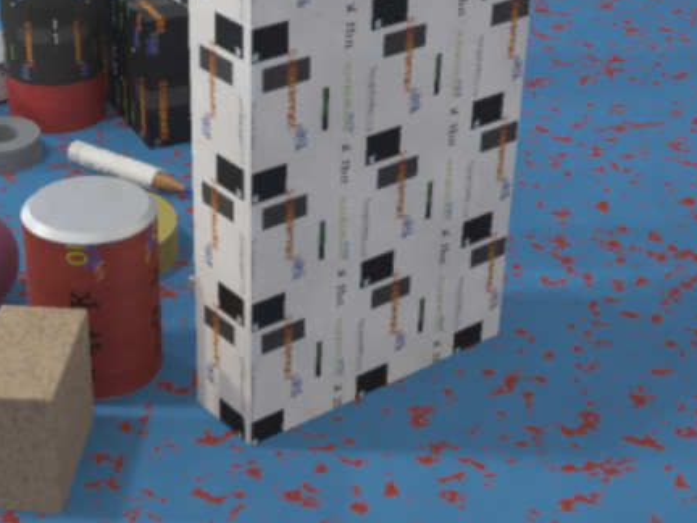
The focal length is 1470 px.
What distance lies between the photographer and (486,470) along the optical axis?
79.1cm

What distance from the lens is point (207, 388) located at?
0.821m

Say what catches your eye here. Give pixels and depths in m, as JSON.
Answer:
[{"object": "box", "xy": [354, 126], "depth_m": 0.748}]

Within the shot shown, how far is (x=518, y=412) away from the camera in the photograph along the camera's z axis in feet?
2.748

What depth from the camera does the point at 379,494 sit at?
0.771 m

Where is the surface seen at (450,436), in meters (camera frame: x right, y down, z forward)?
(0.057, 0.097, 0.816)

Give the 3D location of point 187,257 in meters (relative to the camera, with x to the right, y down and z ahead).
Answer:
(-0.106, -0.003, 0.973)

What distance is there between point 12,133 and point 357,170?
42.3 centimetres

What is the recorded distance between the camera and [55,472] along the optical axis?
0.735m

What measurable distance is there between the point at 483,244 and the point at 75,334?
246mm

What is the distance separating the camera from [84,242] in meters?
0.775

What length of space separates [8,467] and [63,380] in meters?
0.051

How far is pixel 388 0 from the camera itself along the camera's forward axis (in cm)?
72.6

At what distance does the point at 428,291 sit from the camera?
84.4 centimetres
